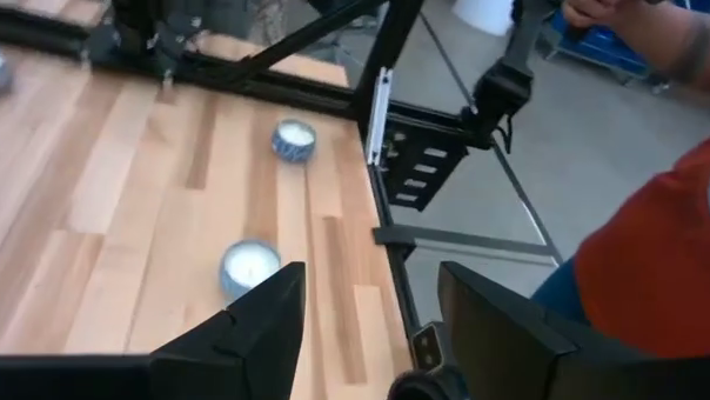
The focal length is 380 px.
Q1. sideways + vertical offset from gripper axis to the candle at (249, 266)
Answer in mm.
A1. 105mm left, then 130mm down

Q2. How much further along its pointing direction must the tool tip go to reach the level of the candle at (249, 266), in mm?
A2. 258mm

